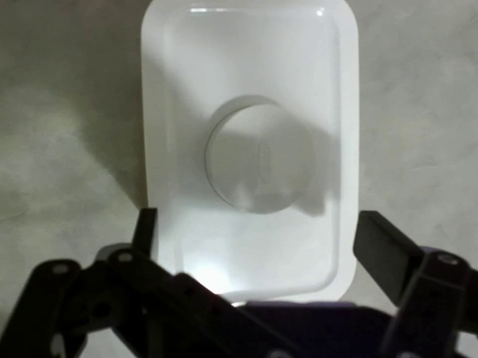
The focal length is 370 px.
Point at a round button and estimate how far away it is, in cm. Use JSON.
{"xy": [261, 152], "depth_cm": 17.0}
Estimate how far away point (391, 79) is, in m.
0.358
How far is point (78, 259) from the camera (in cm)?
32.6
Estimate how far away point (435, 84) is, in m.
0.367
